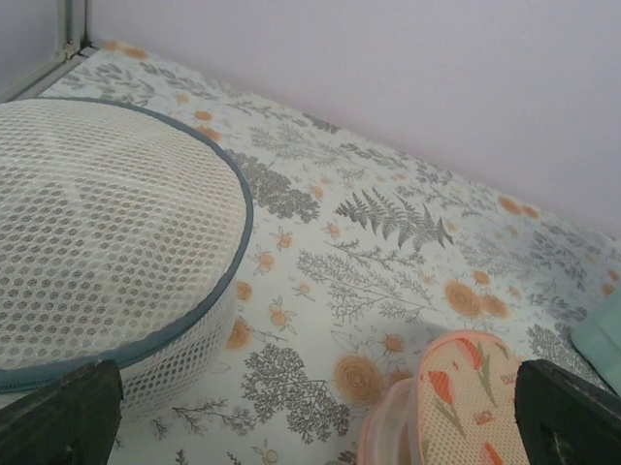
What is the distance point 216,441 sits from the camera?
0.836 ft

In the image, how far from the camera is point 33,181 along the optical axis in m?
0.16

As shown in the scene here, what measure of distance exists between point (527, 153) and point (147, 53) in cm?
55.1

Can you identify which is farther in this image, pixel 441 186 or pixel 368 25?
pixel 441 186

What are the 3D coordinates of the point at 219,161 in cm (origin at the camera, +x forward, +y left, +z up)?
(21.7, 4.7, 3.7)

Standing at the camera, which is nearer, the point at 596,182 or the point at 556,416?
the point at 556,416

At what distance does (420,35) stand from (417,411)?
0.45 meters

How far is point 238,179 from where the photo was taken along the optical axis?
0.21 m

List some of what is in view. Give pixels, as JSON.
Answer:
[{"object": "white mesh drum", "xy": [41, 223]}]

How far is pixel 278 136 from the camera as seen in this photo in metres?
0.53

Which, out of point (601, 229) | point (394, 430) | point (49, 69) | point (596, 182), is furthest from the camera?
point (601, 229)

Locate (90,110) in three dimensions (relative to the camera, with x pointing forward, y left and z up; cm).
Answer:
(21.0, 11.1, 6.1)

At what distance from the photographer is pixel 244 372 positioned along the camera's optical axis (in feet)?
0.96

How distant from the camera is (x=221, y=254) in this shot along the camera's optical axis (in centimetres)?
18.1

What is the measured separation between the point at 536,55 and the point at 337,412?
1.611ft

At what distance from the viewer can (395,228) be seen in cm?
48.2

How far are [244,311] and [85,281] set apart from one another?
0.18 m

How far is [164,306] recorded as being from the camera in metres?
0.16
